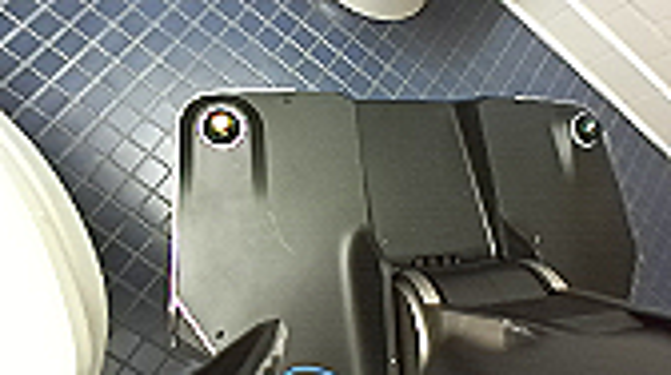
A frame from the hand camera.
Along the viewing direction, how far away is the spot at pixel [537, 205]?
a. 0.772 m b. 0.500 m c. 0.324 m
b.
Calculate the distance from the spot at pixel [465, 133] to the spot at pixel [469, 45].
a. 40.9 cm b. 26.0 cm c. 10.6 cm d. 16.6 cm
a.
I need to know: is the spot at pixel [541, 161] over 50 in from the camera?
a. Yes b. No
b.
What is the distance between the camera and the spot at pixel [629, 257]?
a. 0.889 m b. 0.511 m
b.
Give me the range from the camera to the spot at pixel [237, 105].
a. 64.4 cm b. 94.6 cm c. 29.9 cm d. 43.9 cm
d.
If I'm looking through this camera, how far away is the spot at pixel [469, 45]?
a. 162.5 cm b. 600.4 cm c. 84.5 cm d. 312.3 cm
c.
